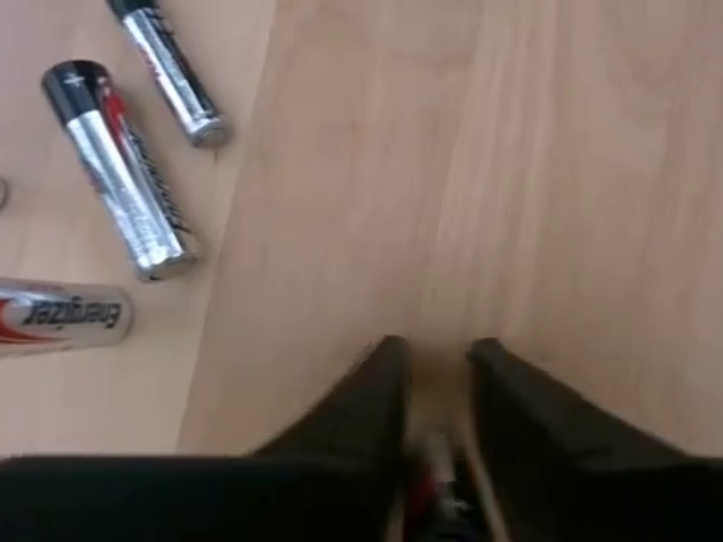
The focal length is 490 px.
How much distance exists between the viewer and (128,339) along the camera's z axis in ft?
0.339

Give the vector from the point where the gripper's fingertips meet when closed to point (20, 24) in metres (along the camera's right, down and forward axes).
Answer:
(-0.090, -0.072, 0.000)

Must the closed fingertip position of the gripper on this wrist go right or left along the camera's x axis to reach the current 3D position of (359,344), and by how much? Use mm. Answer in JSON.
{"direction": "left", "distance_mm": 19}

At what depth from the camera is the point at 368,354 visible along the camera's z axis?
9.5 cm

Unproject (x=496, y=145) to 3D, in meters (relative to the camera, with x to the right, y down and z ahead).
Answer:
(0.027, -0.025, 0.095)

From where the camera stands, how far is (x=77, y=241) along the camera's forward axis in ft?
0.346

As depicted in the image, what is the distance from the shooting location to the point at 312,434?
6.3 cm

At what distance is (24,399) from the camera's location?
10.6 cm

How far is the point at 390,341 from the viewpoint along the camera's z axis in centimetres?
9.9

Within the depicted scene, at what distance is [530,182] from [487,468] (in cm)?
5.6

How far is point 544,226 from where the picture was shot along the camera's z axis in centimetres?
9.4

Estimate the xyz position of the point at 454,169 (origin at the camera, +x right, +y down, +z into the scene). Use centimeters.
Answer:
(1.9, -2.0, 9.6)

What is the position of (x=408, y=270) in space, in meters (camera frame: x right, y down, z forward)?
(0.010, 0.000, 0.097)

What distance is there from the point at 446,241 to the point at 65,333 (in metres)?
0.072

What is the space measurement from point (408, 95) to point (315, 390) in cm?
6.2

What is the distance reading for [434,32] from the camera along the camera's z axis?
0.320 feet

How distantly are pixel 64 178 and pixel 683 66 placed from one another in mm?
128

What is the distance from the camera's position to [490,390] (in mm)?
85

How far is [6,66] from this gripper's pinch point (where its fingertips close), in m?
0.113

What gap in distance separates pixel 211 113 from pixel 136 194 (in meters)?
0.022
